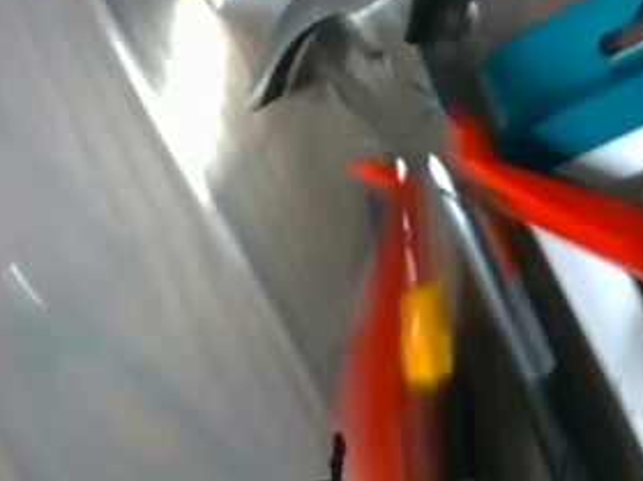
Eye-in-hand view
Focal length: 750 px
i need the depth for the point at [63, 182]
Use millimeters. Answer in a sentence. The point at [63, 182] has a depth from the camera of 216 millimeters.
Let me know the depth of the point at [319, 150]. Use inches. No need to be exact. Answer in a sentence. Measured from the camera, the point at [319, 150] is 7 inches away.
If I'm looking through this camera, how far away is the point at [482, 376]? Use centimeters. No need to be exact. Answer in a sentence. From where the picture was taken, the point at [482, 376] is about 19 centimeters away.
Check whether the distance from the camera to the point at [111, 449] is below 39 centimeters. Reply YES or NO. YES
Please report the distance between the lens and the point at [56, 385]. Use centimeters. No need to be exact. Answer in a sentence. The point at [56, 385] is at a depth of 24 centimeters.
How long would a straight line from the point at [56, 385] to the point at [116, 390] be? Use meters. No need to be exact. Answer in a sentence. The real-world distance between the point at [56, 385] and the point at [116, 390] is approximately 0.02 meters.
